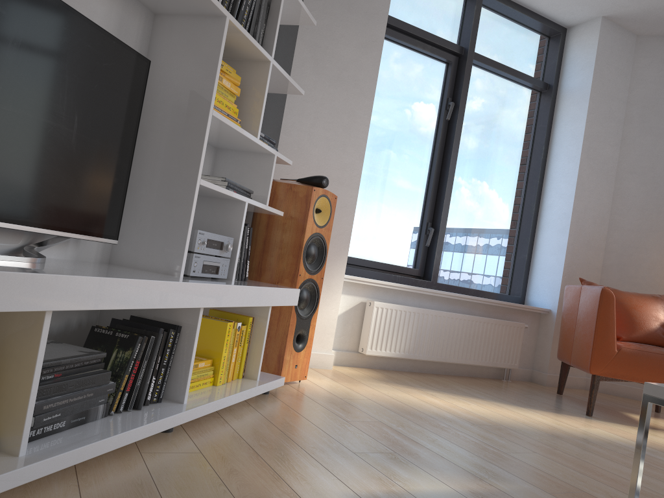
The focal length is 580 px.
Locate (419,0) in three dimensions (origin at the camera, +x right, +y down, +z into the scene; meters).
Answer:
(0.66, -1.88, 4.37)

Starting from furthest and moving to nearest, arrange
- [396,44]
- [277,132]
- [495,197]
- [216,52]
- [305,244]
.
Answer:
[495,197], [396,44], [277,132], [305,244], [216,52]

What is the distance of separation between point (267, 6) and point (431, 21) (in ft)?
7.83

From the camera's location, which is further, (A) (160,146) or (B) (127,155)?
(A) (160,146)

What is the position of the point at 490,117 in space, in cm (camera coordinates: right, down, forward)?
(131, -108, 474)

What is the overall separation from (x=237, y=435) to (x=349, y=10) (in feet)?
8.84

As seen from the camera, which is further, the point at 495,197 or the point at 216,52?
the point at 495,197

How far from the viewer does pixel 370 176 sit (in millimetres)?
4234

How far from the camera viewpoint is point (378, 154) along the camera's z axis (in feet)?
14.0

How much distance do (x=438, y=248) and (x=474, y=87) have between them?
4.48 feet

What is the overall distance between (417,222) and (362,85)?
4.12ft

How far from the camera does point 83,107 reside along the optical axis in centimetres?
168

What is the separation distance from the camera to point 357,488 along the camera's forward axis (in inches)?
65.4

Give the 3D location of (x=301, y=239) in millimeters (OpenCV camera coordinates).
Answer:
(-153, -47, 2850)

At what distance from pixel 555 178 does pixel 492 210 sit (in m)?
0.58

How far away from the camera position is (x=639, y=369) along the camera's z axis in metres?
3.44

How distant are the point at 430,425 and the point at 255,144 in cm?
146

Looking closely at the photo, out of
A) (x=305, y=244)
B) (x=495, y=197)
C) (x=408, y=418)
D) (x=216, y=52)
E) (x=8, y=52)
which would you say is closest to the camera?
(x=8, y=52)

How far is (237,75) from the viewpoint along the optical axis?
2335 mm

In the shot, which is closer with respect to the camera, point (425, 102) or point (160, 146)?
point (160, 146)

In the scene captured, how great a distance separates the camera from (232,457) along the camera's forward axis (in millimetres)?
1742

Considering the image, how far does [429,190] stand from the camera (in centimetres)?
446

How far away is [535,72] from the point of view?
4956 mm
